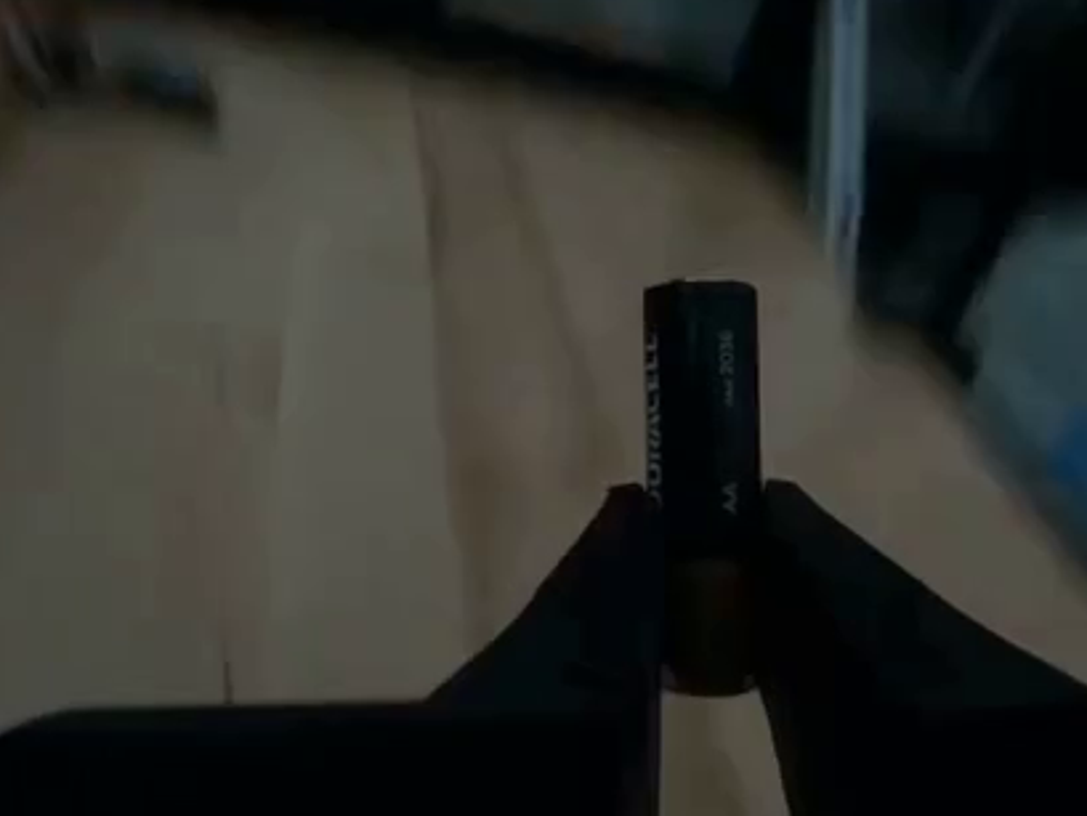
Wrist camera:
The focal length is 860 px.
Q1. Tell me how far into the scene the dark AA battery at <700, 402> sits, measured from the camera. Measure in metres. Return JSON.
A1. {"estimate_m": 0.103}

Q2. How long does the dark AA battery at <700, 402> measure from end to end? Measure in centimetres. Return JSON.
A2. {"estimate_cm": 4.7}

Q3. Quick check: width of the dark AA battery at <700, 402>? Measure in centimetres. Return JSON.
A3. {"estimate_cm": 1.4}

